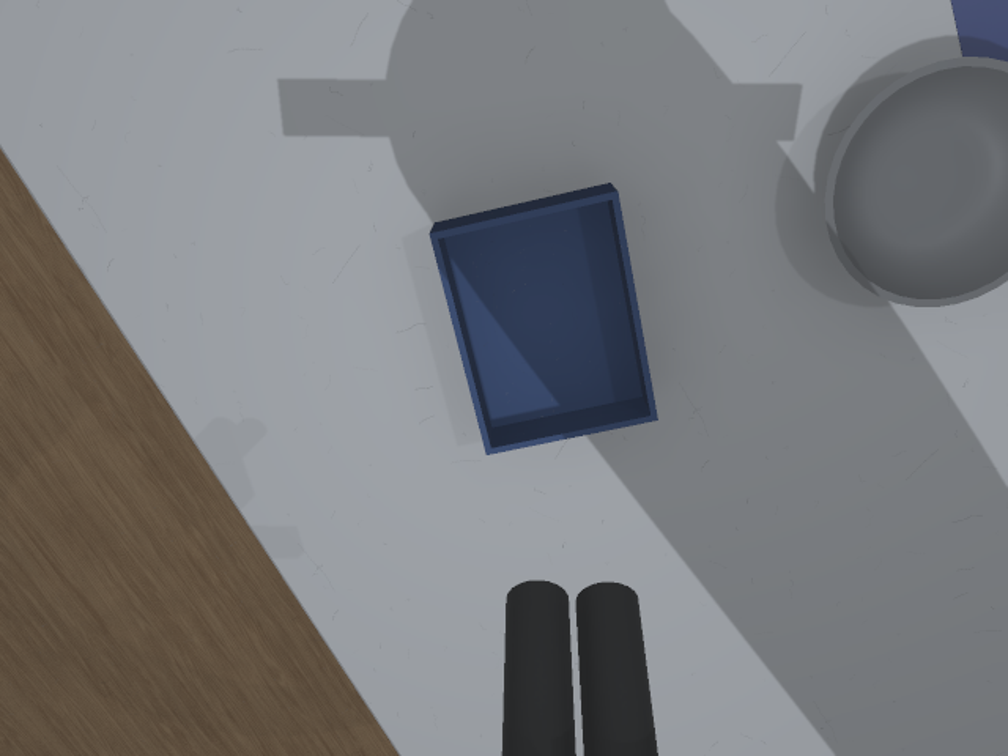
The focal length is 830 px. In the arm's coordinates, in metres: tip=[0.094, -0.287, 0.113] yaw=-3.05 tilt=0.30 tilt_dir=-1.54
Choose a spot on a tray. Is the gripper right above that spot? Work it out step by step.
Tray: pixel (547, 318)
Spot straight below the gripper: (533, 288)
Offset right in the picture ≈ 0.006 m
Offset up in the picture ≈ -0.013 m
Picture right, in the arm's axes = (cos(yaw), sin(yaw)) = (cos(-3.05), sin(-3.05)) = (-0.996, -0.091)
Picture up, in the arm's axes = (-sin(yaw), cos(yaw)) = (0.091, -0.996)
Move = offset right × picture right + offset up × picture up = 0.006 × (-0.996, -0.091) + (-0.013) × (0.091, -0.996) = (-0.007, 0.012) m
New position = tip + move = (0.094, -0.287) + (-0.007, 0.012) = (0.087, -0.275) m
Distance to move = √((-0.007)² + 0.012²) = 0.014 m
Lined up (within 0.02 m)? 0.014 < 0.02, so yes
